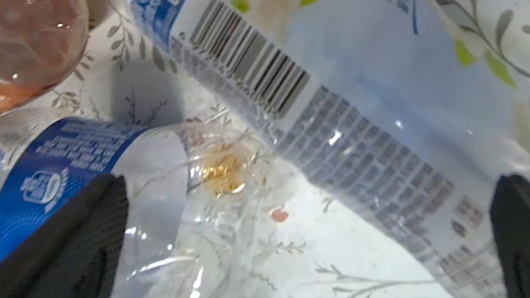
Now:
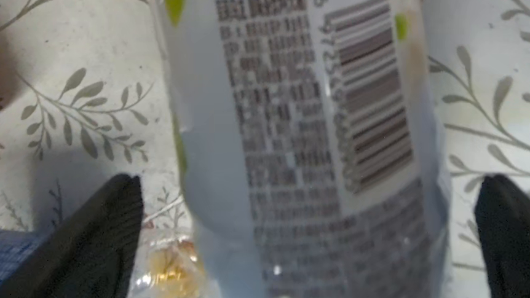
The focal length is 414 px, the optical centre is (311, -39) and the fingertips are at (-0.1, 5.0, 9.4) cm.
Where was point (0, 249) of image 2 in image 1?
[92, 124]
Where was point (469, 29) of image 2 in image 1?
out of view
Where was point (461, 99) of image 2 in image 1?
[467, 29]
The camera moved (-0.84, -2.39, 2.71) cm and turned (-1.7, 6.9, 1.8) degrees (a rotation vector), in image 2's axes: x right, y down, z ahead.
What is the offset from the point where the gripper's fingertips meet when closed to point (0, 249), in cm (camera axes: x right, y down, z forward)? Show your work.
Match in image 1: (92, 124)
Lens distortion: small
Corrected for the turn = (92, 124) rotated by (1.7, -6.9, -1.8) degrees = (32, 130)
Shift in y = 130 - 249 = -119 px
Pixels from centre = 130 - (-39) = 169 px
Depth = (focal length * move down - pixels from centre * move ahead) / shift = (414 * (-2.39) - 169 * 2.71) / (-119) = (-989.46 - 457.99) / (-119) = -1447.45 / (-119) = 12.2 cm
Right of the camera: about -9.2 cm
Down from the camera: about 8.0 cm
From the fingertips = (right, down, depth) - fingertips = (-9.2, 8.0, 12.2) - (-0.1, 5.0, 9.4) = (-9.1, 3.0, 2.8) cm
Between the fingers? no
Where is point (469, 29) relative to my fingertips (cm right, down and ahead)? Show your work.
Match in image 1: out of view, so can't triangulate
Depth by eye: about 12.9 cm
Right of the camera = (x - centre x) * depth / focal length = (469 - 311) * 12.9 / 414 = 4.9 cm
Down from the camera = (y - centre y) * depth / focal length = (29 - (-39)) * 12.9 / 414 = 2.1 cm
From the fingertips = (right, down, depth) - fingertips = (4.9, 2.1, 12.9) - (-0.1, 5.0, 9.4) = (5.0, -2.9, 3.5) cm
Between the fingers? no
